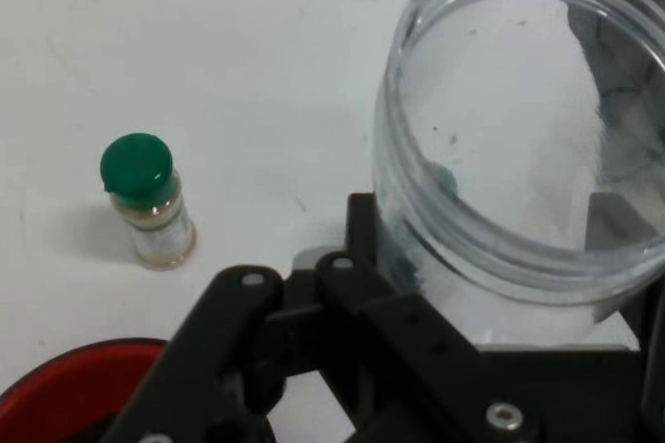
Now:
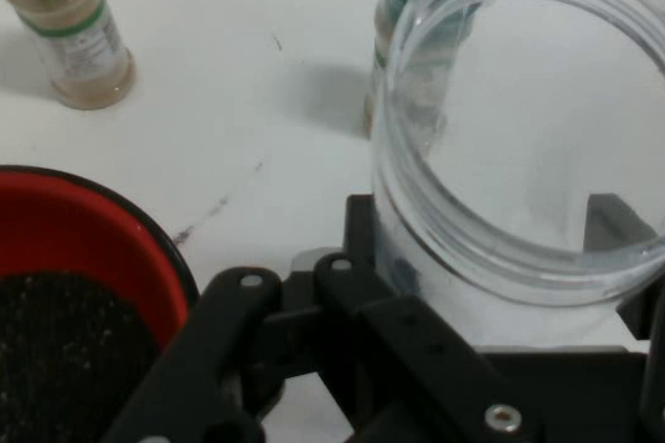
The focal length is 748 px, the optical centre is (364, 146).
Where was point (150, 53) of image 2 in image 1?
[206, 220]
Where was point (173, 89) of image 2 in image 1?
[225, 249]
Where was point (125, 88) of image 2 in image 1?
[191, 250]
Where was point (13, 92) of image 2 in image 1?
[104, 258]
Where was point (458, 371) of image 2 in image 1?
on the gripper
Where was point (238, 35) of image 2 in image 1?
[271, 200]
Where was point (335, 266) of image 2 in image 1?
on the gripper
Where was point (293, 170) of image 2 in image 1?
hidden
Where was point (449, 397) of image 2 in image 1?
on the gripper
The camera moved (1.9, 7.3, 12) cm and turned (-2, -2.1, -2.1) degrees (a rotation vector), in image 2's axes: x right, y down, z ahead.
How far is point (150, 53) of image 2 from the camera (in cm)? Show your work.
Same point in image 1: (206, 220)
Lens distortion: small
With the camera's turn undone = (206, 220) rotated by (2, 2.1, 2.1) degrees = (233, 188)
Parallax in y = 188 - 53 = 135 px
Pixels from centre = 188 - 146 = 42 px
Depth = (focal length × move down - pixels from centre × move ahead) / parallax = (748 × 7.3 - 42 × 12) / 135 = (5460.4 - 504) / 135 = 4956.4 / 135 = 36.7 cm
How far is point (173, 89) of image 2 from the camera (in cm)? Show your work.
Same point in image 1: (225, 249)
Lens distortion: small
With the camera's turn undone = (225, 249) rotated by (2, 2.1, 2.1) degrees = (251, 217)
Parallax in y = 217 - 89 = 128 px
Pixels from centre = 217 - 146 = 71 px
Depth = (focal length × move down - pixels from centre × move ahead) / parallax = (748 × 7.3 - 71 × 12) / 128 = (5460.4 - 852) / 128 = 4608.4 / 128 = 36.0 cm
